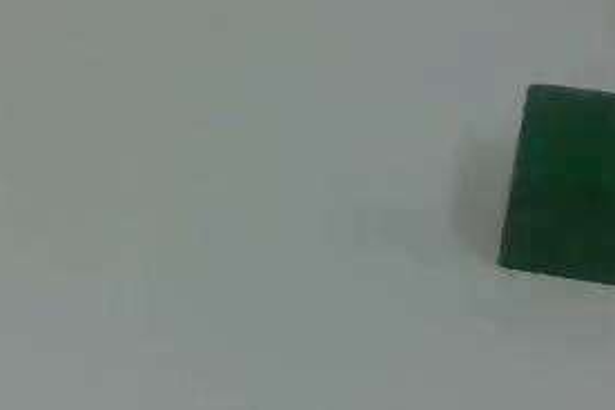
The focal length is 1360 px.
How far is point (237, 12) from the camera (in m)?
0.614
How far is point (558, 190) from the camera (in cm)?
47.1
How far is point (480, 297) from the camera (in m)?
0.500
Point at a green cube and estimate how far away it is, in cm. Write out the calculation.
Pixel: (587, 190)
Opposite edges: (572, 276), (603, 91)
Apparent span = sqrt((603 - 572)^2 + (276 - 91)^2) = 188 px
Actual span ≈ 6.7 cm
Depth = focal length * actual span / apparent span = 1360 * 6.7 / 188 = 48.5 cm
